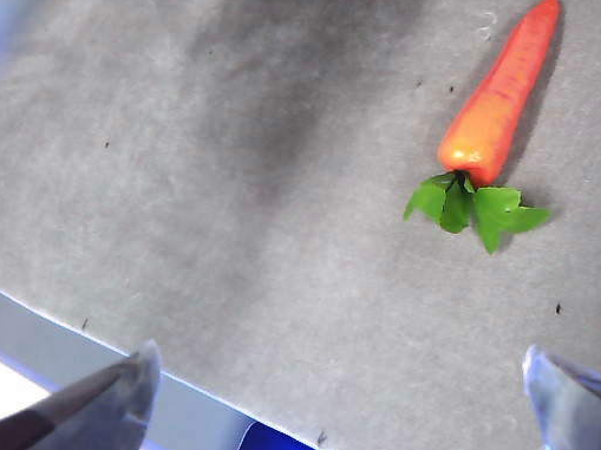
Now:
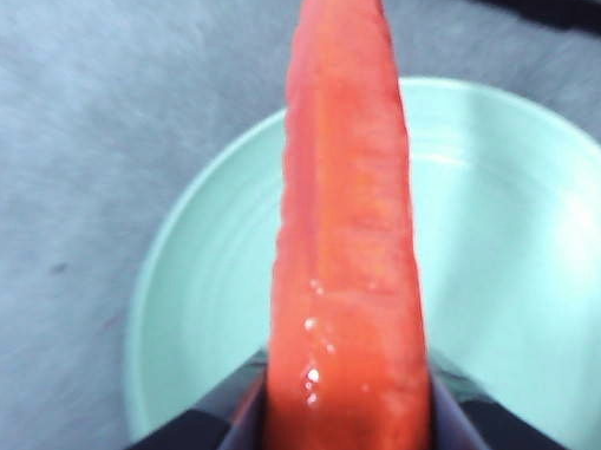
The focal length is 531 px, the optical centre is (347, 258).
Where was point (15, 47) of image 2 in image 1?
[53, 40]
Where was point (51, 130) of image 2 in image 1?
[85, 78]
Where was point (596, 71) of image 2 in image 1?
out of view
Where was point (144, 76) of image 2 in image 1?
[129, 33]
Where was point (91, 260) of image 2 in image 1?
[122, 135]
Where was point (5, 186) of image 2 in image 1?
[67, 114]
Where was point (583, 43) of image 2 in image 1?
out of view
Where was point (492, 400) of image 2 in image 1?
on the gripper
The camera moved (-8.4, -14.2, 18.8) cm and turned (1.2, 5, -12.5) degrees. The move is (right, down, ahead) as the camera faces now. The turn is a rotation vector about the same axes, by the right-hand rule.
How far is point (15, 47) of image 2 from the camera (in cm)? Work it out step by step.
In image 1: (53, 40)
Lens distortion: small
Without the rotation = (53, 40) rotated by (-1.2, -5, 12.5) degrees = (50, -23)
Disparity in y = -23 - 47 = -70 px
Pixels from centre = -23 - 258 = -281 px
Depth = (focal length × move down - pixels from centre × move ahead) / disparity = (531 × (-14.2) - (-281) × 18.8) / (-70) = (-7540.2 - (-5282.8)) / (-70) = -2257.4 / (-70) = 32.2 cm
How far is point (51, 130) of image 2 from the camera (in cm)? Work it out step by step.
In image 1: (85, 78)
Lens distortion: small
Without the rotation = (85, 78) rotated by (-1.2, -5, 12.5) degrees = (74, 23)
Disparity in y = 23 - 130 = -107 px
Pixels from centre = 23 - 258 = -235 px
Depth = (focal length × move down - pixels from centre × move ahead) / disparity = (531 × (-14.2) - (-235) × 18.8) / (-107) = (-7540.2 - (-4418)) / (-107) = -3122.2 / (-107) = 29.2 cm
